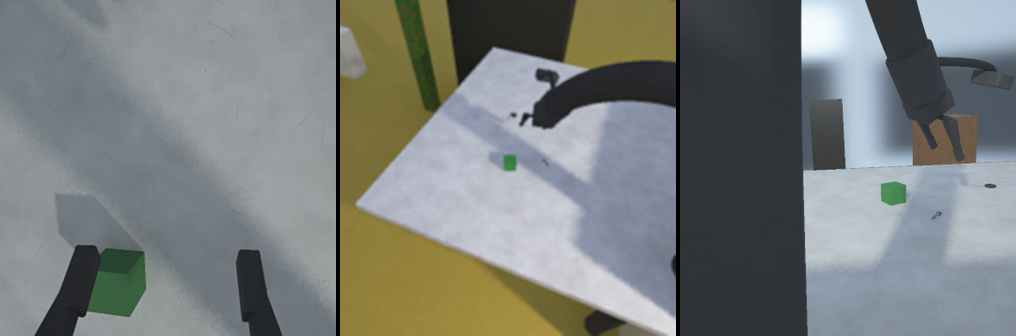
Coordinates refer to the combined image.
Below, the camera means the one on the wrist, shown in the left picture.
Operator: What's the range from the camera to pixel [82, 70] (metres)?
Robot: 0.230
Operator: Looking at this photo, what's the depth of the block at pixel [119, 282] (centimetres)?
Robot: 21.5
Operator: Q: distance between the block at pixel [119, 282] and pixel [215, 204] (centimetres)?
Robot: 9.4
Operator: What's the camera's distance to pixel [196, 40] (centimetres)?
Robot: 20.2
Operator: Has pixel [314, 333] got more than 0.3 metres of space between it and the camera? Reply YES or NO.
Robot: NO.
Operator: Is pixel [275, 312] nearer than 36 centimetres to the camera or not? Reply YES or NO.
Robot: YES.
